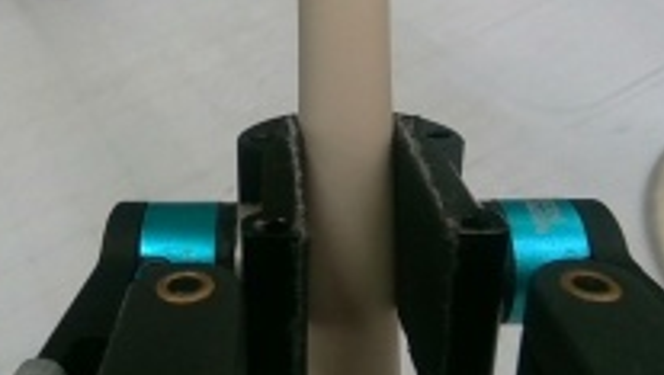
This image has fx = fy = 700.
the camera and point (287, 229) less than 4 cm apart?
no
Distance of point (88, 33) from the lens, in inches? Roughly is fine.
The depth is 14 in.
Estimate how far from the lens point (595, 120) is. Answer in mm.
Close to 292 mm.
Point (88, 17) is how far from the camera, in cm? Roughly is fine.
It's roughly 37 cm from the lens.
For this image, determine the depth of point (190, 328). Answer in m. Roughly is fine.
Approximately 0.06 m.
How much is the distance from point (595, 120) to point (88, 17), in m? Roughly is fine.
I get 0.26 m.
